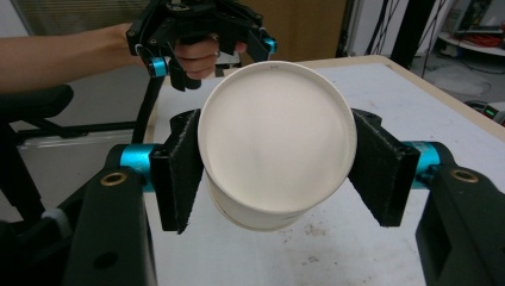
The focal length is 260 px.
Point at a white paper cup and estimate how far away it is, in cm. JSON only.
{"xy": [278, 128], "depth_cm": 9.6}
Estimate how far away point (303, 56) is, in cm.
200.9
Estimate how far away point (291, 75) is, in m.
0.100
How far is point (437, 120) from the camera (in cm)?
41.5
